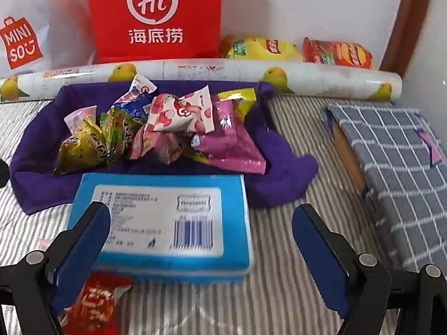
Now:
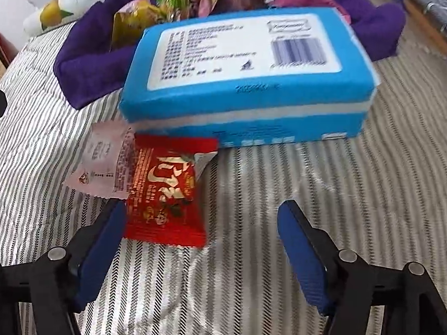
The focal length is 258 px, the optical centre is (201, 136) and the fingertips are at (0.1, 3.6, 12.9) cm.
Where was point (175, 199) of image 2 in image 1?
[100, 320]
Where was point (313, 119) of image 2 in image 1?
[202, 277]
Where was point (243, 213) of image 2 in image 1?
[146, 330]
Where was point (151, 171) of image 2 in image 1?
[84, 297]
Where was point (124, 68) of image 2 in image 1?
[65, 194]
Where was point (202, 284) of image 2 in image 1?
out of view
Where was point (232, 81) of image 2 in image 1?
[139, 256]
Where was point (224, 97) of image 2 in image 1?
[134, 264]
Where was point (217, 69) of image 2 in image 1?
[130, 242]
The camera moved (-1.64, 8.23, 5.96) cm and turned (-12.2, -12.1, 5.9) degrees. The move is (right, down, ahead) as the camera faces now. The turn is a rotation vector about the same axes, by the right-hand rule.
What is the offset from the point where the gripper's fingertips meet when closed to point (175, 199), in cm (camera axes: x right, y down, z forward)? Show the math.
In image 1: (100, 320)
Lens distortion: too large to triangulate
Depth ≈ 14.1 cm
Right of the camera = (x - centre x) · depth / focal length = (175 - 201) · 14.1 / 258 = -1.4 cm
Down from the camera = (y - centre y) · depth / focal length = (199 - 136) · 14.1 / 258 = 3.4 cm
Offset = (right, down, depth) - fingertips = (-1.4, 3.4, 14.1) - (0.1, 3.6, 12.9) = (-1.5, -0.2, 1.2) cm
Between the fingers? maybe
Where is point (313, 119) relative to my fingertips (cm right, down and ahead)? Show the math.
In image 1: (202, 277)
Lens distortion: too large to triangulate
Depth ≈ 14.8 cm
Right of the camera ≈ 6.8 cm
Down from the camera ≈ -1.0 cm
Offset = (right, down, depth) - fingertips = (6.8, -1.0, 14.8) - (0.1, 3.6, 12.9) = (6.7, -4.6, 1.9) cm
Between the fingers? no
